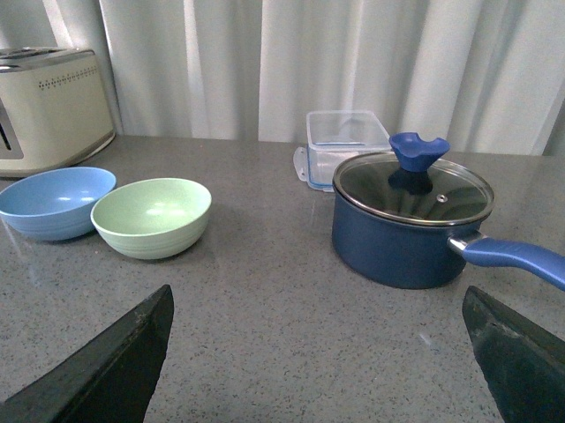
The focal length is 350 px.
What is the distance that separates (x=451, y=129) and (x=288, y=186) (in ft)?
1.33

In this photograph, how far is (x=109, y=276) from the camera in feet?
1.27

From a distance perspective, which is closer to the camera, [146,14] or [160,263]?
[160,263]

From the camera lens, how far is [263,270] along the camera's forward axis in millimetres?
395

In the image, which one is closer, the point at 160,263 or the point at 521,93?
the point at 160,263

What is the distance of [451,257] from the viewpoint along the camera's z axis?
0.35m

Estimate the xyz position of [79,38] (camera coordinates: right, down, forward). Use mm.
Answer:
(-399, -349, 683)

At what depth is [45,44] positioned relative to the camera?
2.366 ft

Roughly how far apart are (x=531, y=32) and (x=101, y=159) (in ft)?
2.68

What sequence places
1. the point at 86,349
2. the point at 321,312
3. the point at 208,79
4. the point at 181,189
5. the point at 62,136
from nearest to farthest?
the point at 86,349 → the point at 321,312 → the point at 181,189 → the point at 62,136 → the point at 208,79

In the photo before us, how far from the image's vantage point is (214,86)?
71.7 centimetres

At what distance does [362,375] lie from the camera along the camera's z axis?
0.933 feet

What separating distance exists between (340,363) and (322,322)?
0.148 ft

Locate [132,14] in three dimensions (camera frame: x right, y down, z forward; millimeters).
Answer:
(-284, -381, 658)

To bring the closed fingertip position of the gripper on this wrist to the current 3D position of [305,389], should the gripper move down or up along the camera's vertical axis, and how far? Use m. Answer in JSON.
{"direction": "down", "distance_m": 0.114}

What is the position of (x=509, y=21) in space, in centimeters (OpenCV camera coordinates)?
(40.6, -34.9, 62.4)

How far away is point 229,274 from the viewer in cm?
39.1

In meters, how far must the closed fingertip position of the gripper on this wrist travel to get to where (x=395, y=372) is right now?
0.23

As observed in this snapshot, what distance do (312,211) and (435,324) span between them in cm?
23.1

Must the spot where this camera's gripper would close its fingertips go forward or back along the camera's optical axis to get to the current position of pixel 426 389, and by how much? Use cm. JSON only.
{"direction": "forward", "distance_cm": 17.4}

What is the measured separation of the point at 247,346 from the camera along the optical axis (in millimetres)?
308

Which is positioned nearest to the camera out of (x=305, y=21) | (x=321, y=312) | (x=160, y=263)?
(x=321, y=312)

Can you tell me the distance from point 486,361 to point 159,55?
78.6cm

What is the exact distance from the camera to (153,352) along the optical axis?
0.09 meters

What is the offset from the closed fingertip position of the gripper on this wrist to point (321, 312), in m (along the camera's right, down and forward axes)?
(0.030, 0.072, 0.242)

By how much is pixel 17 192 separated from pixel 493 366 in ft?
1.78
